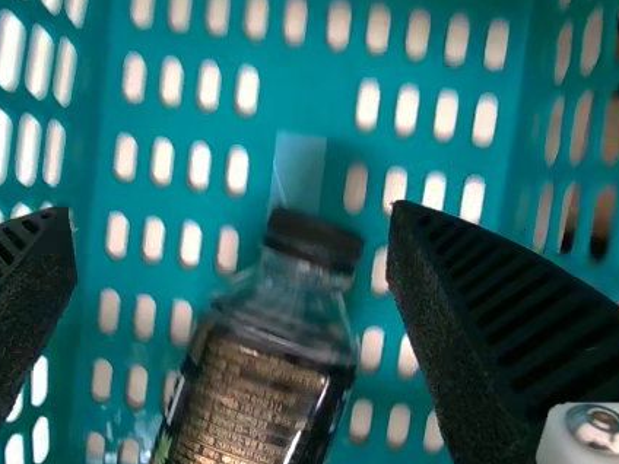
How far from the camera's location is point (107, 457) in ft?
0.926

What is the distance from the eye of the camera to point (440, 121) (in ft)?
0.850

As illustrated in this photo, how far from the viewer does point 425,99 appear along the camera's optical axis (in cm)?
25.8

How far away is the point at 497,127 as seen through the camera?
0.260 metres

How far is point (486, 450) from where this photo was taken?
0.281 feet

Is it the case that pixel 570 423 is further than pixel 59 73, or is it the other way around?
pixel 59 73

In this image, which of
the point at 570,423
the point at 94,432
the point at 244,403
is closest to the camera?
the point at 570,423

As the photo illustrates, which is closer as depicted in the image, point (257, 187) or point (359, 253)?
point (359, 253)

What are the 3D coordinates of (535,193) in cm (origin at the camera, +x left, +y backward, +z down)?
(-9.5, -24.7, -1.6)

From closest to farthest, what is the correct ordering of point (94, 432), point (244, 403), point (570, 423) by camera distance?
point (570, 423)
point (244, 403)
point (94, 432)

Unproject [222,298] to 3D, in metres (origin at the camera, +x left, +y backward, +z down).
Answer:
(0.034, -0.220, 0.026)

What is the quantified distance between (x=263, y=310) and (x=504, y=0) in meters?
0.170

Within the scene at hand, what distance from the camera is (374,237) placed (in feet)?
0.874

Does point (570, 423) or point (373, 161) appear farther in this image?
point (373, 161)

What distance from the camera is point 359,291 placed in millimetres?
269

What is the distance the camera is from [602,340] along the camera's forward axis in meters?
0.091

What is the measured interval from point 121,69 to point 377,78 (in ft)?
0.385

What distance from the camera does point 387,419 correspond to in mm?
278

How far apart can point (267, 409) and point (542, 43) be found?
0.619ft

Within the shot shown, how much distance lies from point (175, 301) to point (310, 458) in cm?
10.2

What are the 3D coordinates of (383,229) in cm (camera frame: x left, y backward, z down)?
(-3.3, -26.6, -0.1)

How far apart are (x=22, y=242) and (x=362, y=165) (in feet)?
0.572

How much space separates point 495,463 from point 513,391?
0.035 feet
